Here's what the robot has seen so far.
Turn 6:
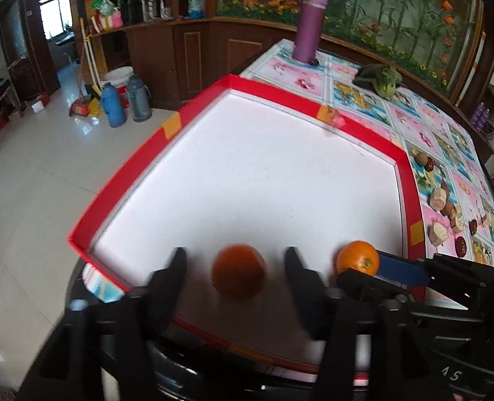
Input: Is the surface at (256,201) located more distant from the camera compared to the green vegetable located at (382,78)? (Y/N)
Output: N
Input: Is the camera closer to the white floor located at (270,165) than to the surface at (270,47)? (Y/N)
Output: Y
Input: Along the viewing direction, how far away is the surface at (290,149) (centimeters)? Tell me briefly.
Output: 21.0 centimetres from the camera.
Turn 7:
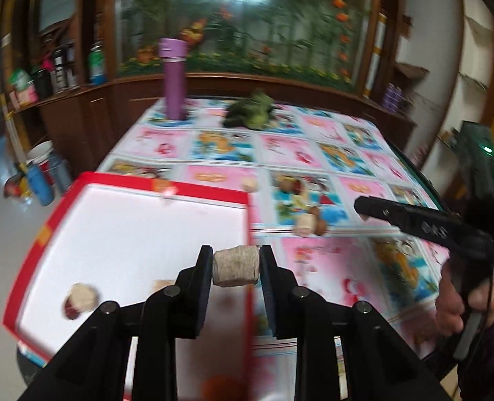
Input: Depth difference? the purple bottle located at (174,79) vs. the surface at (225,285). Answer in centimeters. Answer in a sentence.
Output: That's about 31.2 centimetres.
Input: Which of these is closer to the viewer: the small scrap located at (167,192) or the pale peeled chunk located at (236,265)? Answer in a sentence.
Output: I'd say the pale peeled chunk.
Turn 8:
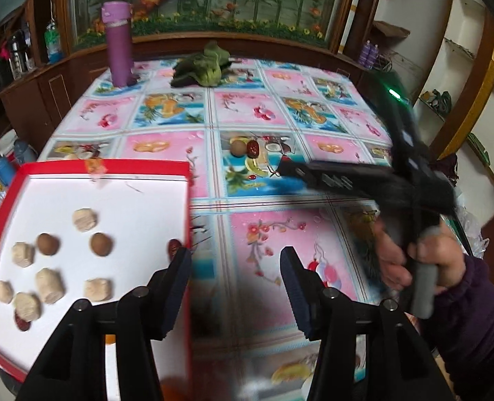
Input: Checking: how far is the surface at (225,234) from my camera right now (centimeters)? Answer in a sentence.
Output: The surface at (225,234) sits about 21.1 centimetres away.
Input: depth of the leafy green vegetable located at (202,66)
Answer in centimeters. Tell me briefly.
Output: 34.8 centimetres.
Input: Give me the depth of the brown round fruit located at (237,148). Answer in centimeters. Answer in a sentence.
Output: I'd say 27.0 centimetres.
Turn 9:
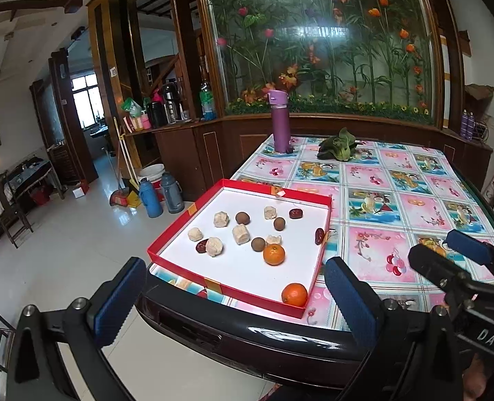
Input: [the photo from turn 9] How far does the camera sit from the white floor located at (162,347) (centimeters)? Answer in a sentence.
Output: The depth is 81.6 centimetres.
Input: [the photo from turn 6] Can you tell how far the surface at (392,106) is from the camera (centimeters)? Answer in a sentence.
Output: It's 36.5 centimetres away.
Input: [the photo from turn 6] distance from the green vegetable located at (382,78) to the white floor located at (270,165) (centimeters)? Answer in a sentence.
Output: It's about 39.7 centimetres.
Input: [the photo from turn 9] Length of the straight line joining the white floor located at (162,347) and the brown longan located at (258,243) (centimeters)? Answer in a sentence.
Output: The distance is about 94.5 centimetres.
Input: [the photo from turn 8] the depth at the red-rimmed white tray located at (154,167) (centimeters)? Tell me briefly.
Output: Roughly 22.0 centimetres.
